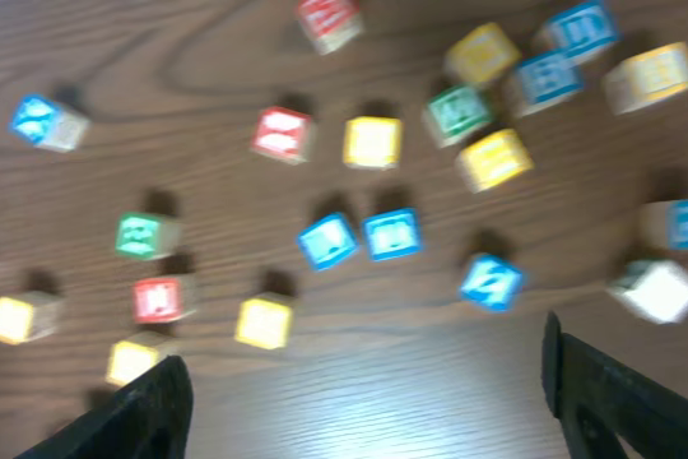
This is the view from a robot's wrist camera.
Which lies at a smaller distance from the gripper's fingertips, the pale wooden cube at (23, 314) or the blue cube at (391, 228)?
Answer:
The blue cube.
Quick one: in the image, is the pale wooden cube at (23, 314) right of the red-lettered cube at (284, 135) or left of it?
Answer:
Left.
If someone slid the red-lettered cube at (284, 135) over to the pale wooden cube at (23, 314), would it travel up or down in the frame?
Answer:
Down.
